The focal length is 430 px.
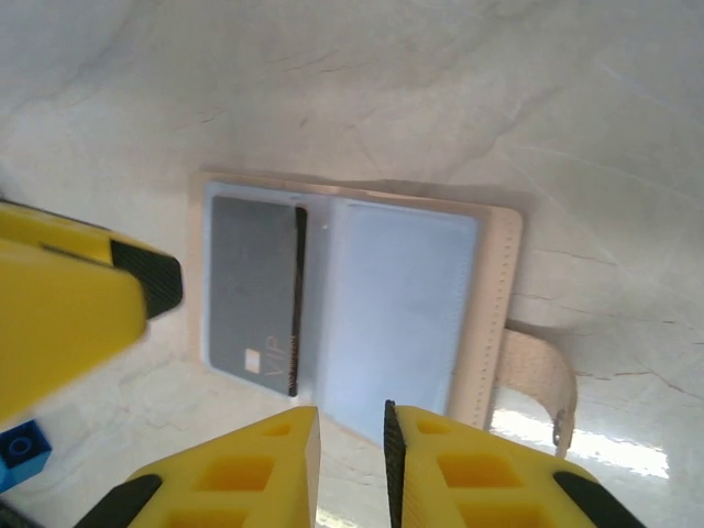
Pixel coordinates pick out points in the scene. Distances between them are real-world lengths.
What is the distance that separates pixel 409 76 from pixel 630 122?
2.92 inches

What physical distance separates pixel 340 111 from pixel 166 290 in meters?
0.098

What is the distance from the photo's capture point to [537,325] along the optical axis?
151mm

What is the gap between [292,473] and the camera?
0.063 meters

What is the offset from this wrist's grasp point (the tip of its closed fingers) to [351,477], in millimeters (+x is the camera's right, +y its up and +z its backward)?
(1, -65, -109)

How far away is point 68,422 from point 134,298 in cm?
30.9

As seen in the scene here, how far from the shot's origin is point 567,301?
0.145m

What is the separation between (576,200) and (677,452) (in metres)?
0.086

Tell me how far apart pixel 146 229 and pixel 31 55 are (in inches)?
5.76

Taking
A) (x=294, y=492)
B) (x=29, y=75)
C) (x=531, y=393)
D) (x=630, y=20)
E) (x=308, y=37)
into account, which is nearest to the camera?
(x=294, y=492)

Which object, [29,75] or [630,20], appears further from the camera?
[29,75]

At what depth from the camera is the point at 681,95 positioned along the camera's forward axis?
122 mm

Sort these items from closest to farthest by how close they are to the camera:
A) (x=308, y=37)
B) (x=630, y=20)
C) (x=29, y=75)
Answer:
1. (x=630, y=20)
2. (x=308, y=37)
3. (x=29, y=75)

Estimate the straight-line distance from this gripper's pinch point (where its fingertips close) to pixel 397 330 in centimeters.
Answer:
8.8

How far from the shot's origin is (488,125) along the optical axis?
0.148m

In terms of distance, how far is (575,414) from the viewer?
0.149 metres

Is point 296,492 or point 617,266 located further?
point 617,266

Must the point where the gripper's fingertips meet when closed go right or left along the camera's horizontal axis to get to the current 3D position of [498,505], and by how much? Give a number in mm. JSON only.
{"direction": "right", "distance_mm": 18}

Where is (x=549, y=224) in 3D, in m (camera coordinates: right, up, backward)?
(0.068, 0.014, -0.144)

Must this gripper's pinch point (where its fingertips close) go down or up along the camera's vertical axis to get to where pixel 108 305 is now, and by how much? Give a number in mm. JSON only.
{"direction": "up", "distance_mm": 27}

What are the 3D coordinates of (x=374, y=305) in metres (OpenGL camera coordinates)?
(0.012, -0.017, -0.181)

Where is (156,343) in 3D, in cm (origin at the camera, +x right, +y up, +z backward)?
(-11.4, -4.7, -25.8)

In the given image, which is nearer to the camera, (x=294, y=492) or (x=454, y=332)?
(x=294, y=492)

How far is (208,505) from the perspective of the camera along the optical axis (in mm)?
56

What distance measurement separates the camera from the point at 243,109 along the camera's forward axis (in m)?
0.198

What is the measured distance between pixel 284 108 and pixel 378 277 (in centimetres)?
8.4

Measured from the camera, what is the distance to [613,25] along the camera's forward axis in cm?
12.7
